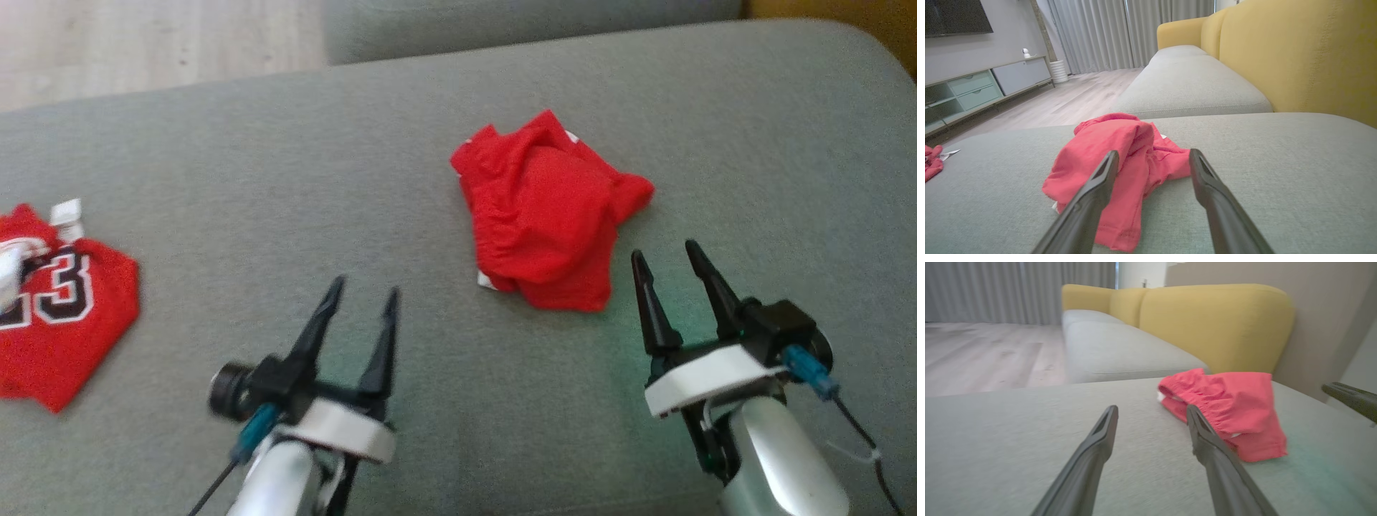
The z-distance from the camera to the garment seen at (1228, 409) is 8.1 inches.
The surface at (1214, 459) appears at a camera distance of 2.8 inches.
Of the surface at (1316, 372) and the surface at (1098, 308), nearest the camera position is the surface at (1316, 372).
